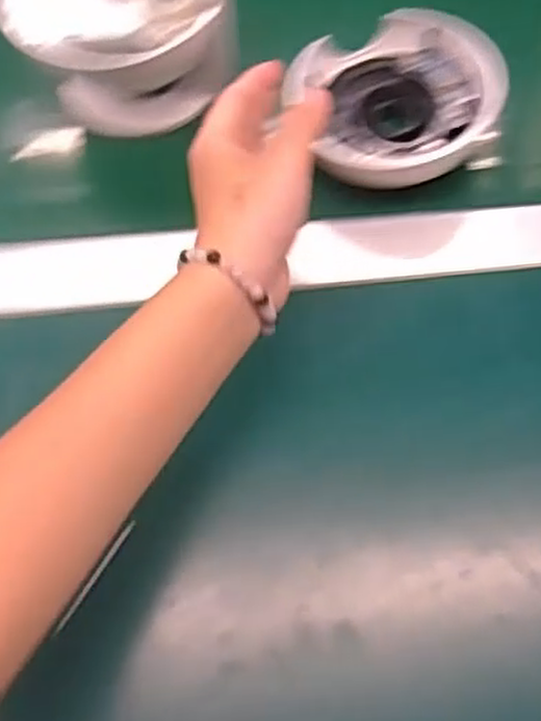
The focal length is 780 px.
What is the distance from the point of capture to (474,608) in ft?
1.152

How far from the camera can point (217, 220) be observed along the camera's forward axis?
12.68 inches

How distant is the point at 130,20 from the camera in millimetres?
443

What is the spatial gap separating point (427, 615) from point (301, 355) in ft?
0.487

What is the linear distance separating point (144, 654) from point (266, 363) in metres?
0.153

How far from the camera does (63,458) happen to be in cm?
29.9

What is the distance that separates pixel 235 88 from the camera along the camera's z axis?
0.369 metres

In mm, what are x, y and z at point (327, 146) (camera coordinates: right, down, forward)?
(33, -122, 435)

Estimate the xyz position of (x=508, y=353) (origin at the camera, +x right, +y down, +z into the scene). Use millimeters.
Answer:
(129, -5, 408)

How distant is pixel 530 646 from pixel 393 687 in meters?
0.064

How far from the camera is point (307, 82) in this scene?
44.8cm

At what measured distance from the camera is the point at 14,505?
0.290 meters

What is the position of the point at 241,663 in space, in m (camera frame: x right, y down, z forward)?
(-0.011, 0.131, 0.349)

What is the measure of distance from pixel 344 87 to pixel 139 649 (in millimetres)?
336

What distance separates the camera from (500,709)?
1.099 ft

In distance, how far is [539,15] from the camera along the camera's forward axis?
0.918 meters
